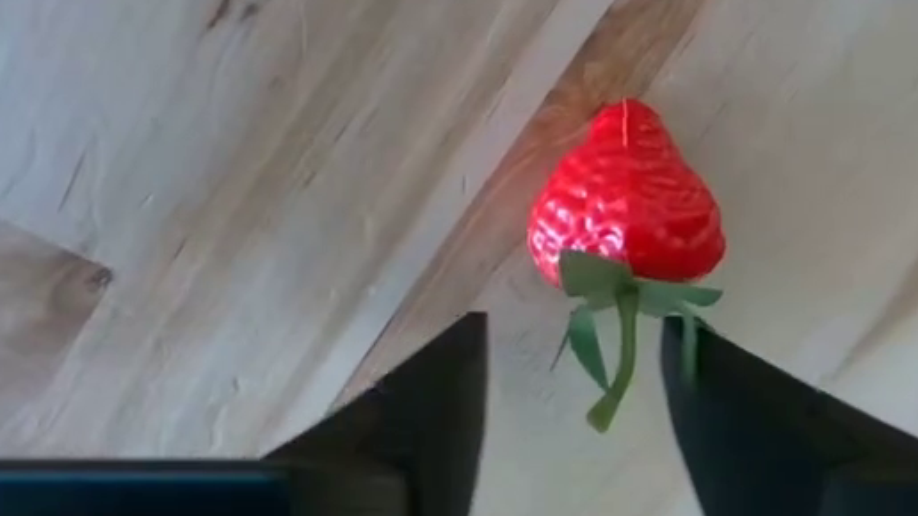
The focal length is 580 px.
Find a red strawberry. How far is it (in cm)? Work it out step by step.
Position in the image: (625, 210)
Endpoints: (557, 284), (719, 226)
Span in pixels = √((719 − 557)² + (284 − 226)²) = 172 px
True span ≈ 2.7 cm
Distance from the camera = focal length × true span / span in pixels = 580 × 2.7 / 172 = 9.1 cm
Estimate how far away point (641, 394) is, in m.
0.131
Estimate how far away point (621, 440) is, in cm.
13.5
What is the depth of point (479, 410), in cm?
9.2
